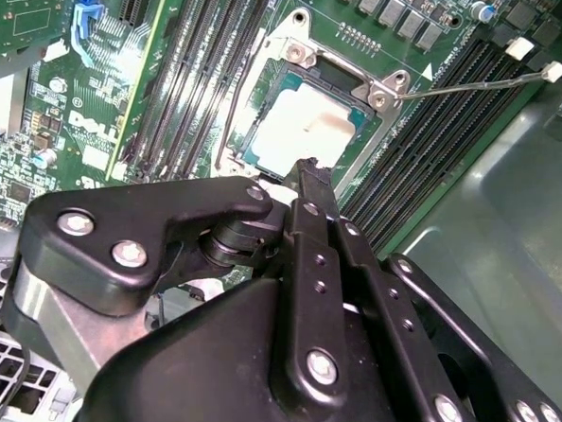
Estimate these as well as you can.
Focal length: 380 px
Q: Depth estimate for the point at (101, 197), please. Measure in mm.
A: 79 mm
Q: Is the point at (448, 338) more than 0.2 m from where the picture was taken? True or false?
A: false
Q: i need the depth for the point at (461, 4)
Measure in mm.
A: 161 mm
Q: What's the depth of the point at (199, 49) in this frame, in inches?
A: 6.7 in
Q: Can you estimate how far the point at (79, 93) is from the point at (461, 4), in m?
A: 0.185 m
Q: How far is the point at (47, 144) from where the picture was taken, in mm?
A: 199 mm
